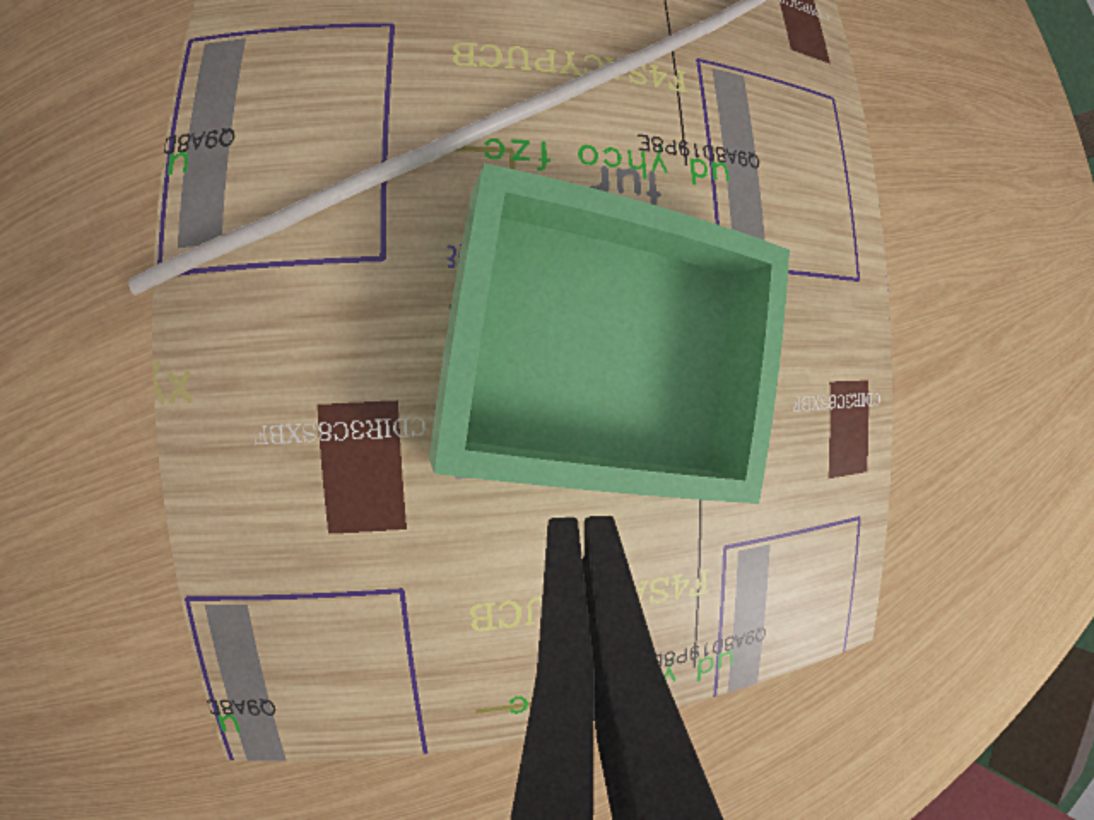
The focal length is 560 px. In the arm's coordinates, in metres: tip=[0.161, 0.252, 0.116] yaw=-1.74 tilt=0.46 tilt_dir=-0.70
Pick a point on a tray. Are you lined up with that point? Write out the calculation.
Tray: pixel (607, 345)
Where the gripper would land: (488, 472)
Gap right in the image ≈ 0.041 m
Gap up in the image ≈ 0.040 m
Image right, in the arm's axes = (cos(yaw), sin(yaw)) = (cos(-1.74), sin(-1.74)) = (-0.168, -0.986)
Image up, in the arm's axes = (-sin(yaw), cos(yaw)) = (0.986, -0.168)
Move = gap right * image right + gap up * image up = 0.041 * (-0.168, -0.986) + 0.040 * (0.986, -0.168) = (0.033, -0.047) m
Target = tip + move = (0.161, 0.252) + (0.033, -0.047) = (0.194, 0.205) m
Length of the move = sqrt(0.033^2 + (-0.047)^2) = 0.057 m
Lined up (within 0.02 m)? 0.057 >= 0.02, so no
